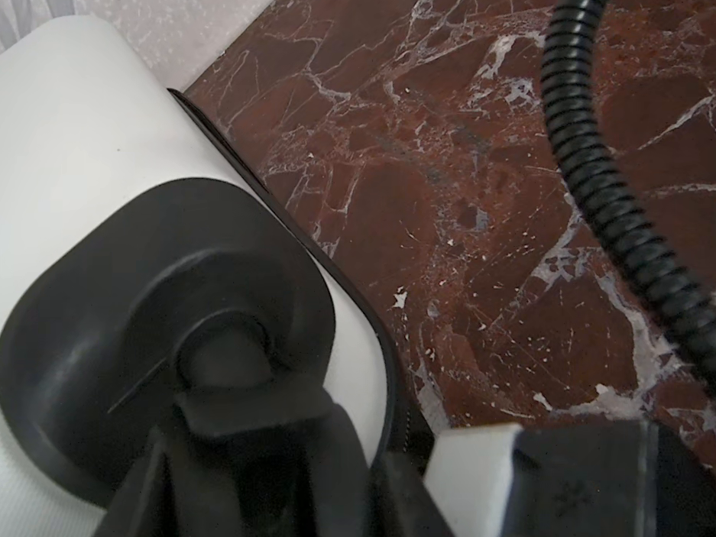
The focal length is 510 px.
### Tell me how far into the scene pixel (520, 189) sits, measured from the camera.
It's about 37.7 centimeters away.

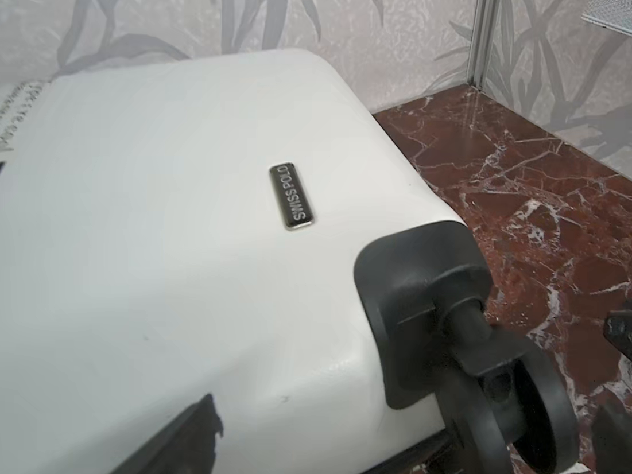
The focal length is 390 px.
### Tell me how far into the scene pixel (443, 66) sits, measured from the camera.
It's about 76.0 centimeters away.

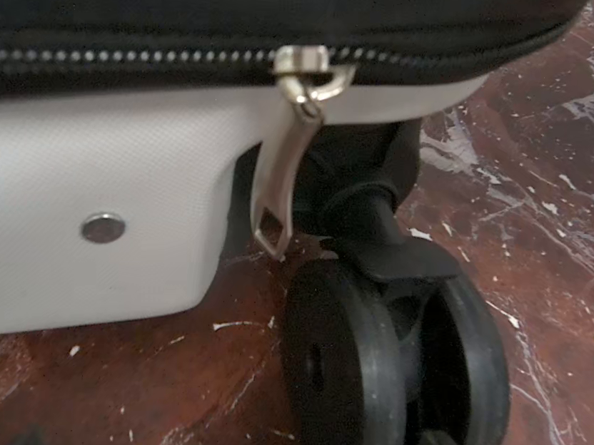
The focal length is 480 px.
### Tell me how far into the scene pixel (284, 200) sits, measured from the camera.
It's about 10.0 centimeters away.

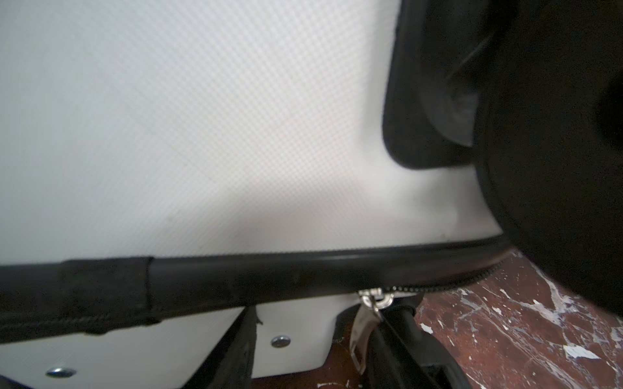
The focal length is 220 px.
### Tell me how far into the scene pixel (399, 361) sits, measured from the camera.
It's about 6.3 centimeters away.

